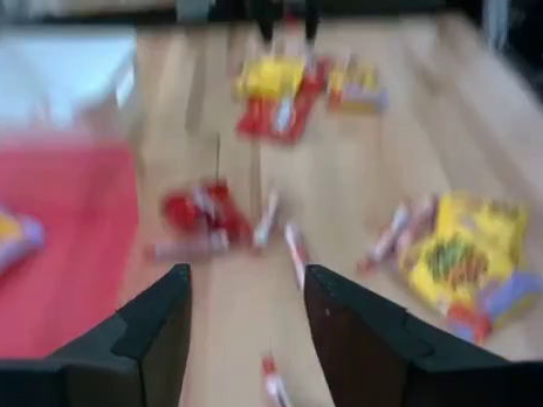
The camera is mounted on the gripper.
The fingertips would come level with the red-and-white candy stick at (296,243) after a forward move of 19.3 centimetres.
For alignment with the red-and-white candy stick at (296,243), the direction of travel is right.
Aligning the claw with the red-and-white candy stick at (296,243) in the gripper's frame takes 5.7 centimetres right and 7.6 centimetres down.
